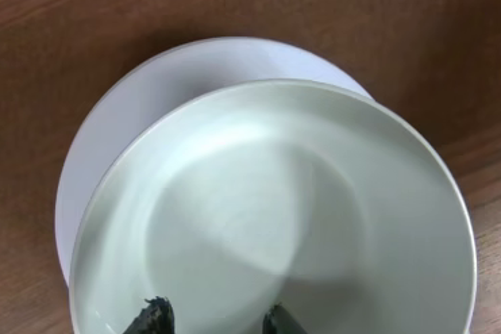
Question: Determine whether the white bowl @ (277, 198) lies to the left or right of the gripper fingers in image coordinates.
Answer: right

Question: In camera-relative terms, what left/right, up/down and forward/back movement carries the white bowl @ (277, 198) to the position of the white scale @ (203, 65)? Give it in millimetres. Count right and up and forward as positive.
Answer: -29, 50, -5

